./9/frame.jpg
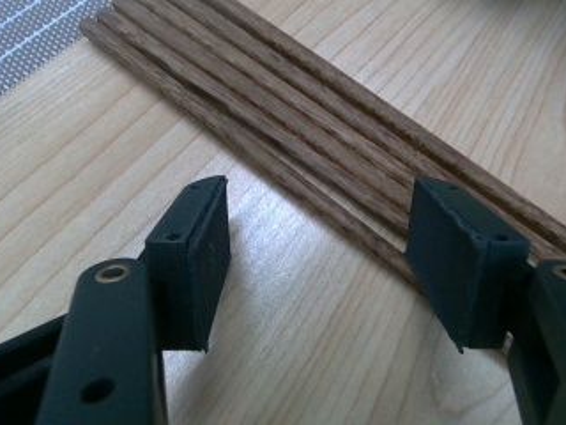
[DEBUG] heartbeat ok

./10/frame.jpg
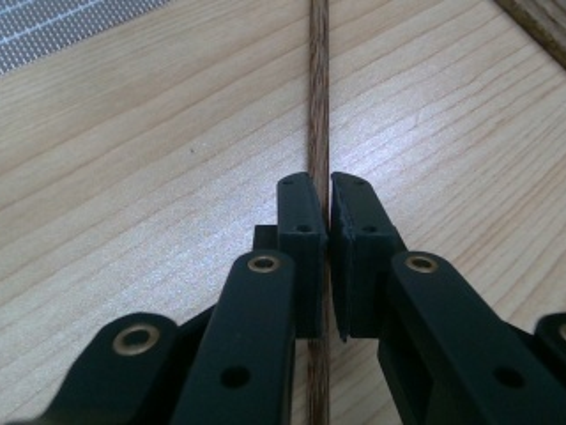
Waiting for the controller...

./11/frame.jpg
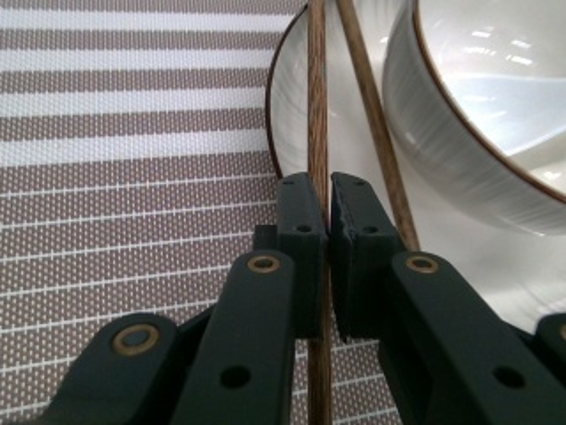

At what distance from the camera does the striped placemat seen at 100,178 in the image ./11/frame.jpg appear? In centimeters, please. roughly 15.7cm
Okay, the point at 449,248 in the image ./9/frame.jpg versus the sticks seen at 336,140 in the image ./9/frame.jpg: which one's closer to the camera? the point at 449,248 in the image ./9/frame.jpg
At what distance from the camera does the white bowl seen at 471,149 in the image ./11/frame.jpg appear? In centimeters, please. roughly 10.6cm
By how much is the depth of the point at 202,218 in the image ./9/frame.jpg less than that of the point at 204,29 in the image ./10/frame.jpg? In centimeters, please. 6.1cm
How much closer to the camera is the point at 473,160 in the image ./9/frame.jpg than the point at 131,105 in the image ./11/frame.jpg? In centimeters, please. 4.8cm
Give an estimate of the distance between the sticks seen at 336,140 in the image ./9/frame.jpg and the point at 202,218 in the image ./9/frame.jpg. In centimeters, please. roughly 5.7cm
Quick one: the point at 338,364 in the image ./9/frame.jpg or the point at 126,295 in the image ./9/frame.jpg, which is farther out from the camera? the point at 338,364 in the image ./9/frame.jpg
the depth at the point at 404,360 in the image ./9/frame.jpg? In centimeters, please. roughly 10.0cm
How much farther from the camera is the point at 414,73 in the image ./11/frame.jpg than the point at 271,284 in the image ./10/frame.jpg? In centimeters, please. 4.5cm
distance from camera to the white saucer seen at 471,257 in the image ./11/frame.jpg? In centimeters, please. roughly 16.5cm
